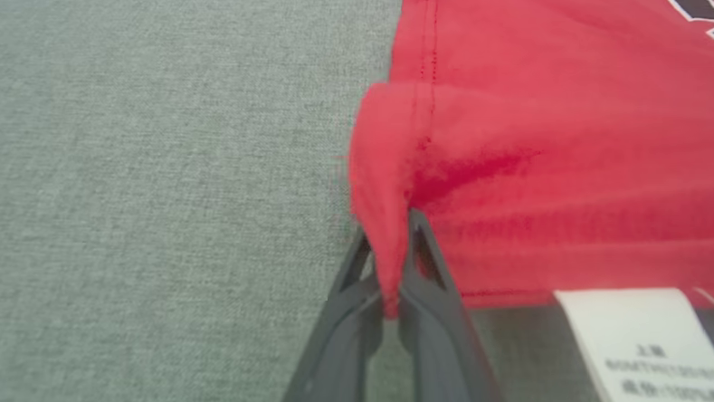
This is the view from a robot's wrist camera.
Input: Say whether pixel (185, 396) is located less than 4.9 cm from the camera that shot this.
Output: no
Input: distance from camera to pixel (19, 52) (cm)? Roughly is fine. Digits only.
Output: 20
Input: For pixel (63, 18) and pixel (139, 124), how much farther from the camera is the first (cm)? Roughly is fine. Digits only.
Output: 5
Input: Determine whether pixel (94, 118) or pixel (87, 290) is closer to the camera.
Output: pixel (87, 290)
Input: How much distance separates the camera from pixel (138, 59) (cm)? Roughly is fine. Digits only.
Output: 19
